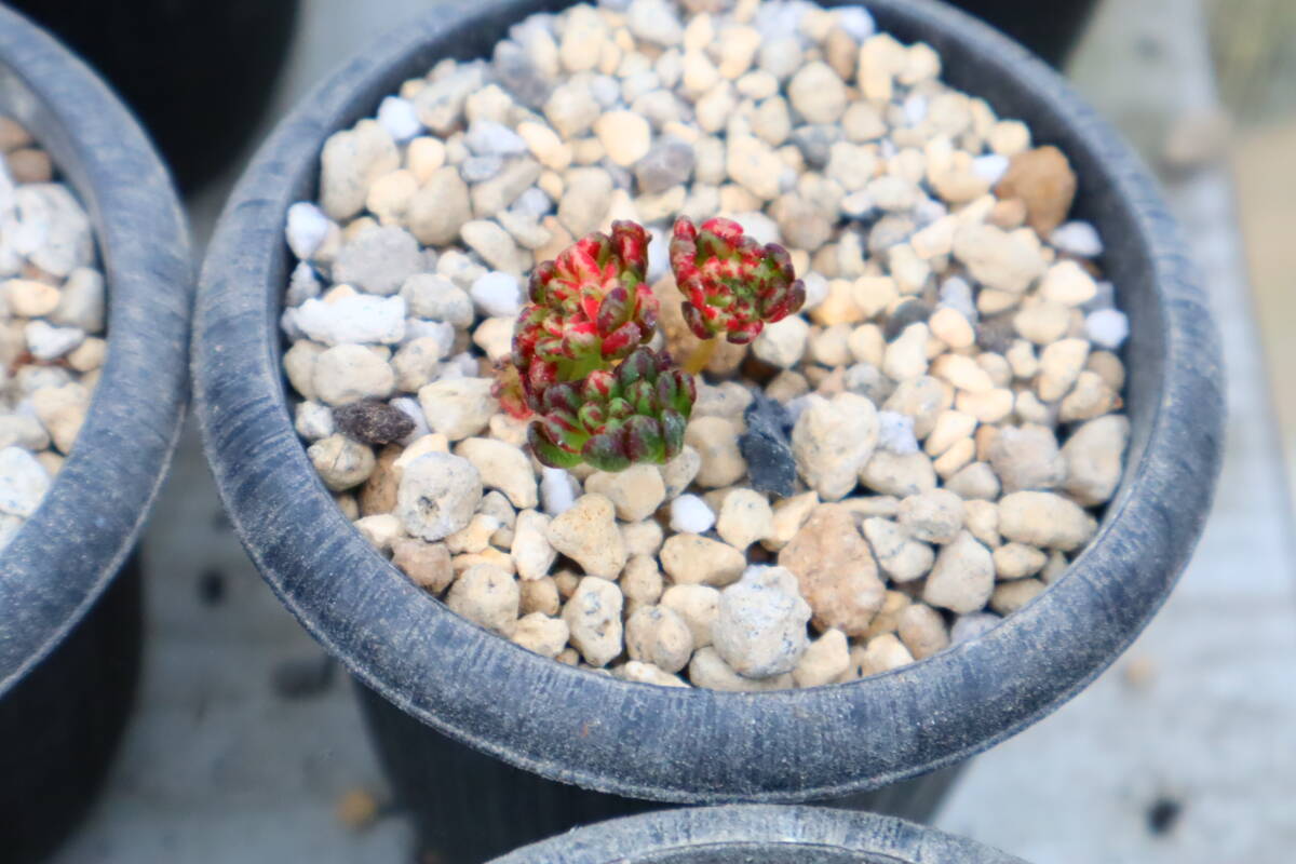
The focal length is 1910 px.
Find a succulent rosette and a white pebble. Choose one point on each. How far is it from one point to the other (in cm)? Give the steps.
Succulent rosette: at (584, 311), depth ≈ 17.6 cm
White pebble: at (352, 319), depth ≈ 18.9 cm
Offset across the image ≈ 2.3 cm
Depth offset = 18.9 - 17.6 = 1.3 cm
Straight-line distance = √(offset across the image² + depth offset²) = √(2.3² + 1.3²) = 2.6 cm
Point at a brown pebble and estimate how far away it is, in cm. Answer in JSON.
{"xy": [1041, 187], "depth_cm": 20.8}
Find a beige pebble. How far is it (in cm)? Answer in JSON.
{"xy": [701, 559], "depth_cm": 18.7}
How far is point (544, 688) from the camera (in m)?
0.169
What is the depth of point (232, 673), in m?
0.255
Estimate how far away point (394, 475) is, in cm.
18.5
